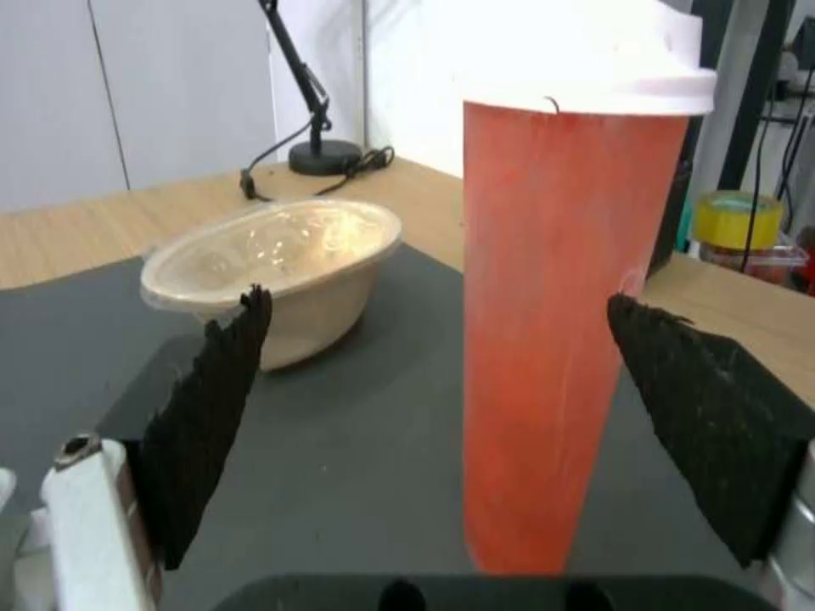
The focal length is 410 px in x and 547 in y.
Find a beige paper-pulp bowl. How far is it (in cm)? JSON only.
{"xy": [315, 251], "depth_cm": 41.1}
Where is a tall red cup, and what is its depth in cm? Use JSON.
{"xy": [567, 187], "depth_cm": 12.7}
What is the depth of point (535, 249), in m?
0.138
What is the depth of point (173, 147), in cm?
106.9
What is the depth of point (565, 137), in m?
0.121
